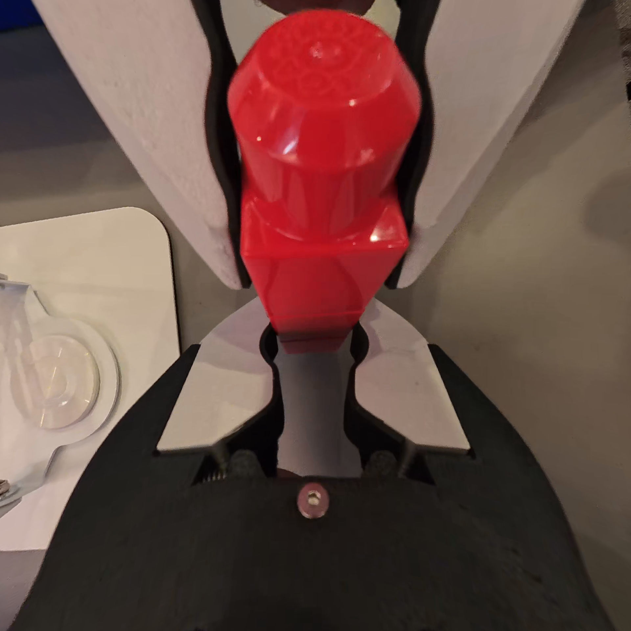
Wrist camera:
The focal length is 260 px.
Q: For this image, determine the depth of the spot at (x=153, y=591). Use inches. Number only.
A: 1.5
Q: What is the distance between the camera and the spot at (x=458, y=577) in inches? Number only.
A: 1.6
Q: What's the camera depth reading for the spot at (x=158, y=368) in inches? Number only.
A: 7.0
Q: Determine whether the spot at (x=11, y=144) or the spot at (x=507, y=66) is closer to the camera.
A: spot at (x=507, y=66)
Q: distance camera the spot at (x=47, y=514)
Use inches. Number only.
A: 7.2
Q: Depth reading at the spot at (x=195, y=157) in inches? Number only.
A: 1.8
